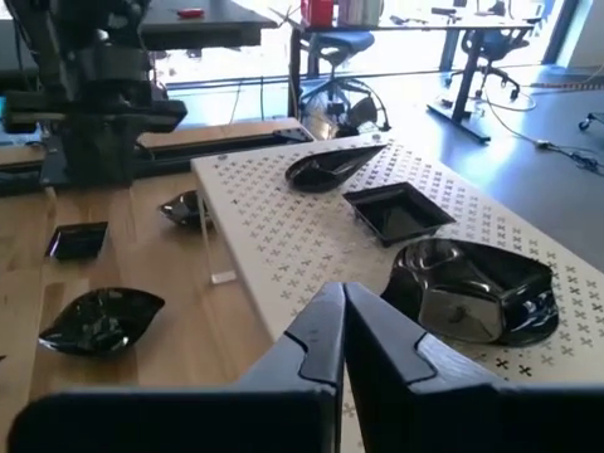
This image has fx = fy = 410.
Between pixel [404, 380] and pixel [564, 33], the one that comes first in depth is pixel [404, 380].
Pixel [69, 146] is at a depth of 61 cm.
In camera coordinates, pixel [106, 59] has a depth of 39 cm.
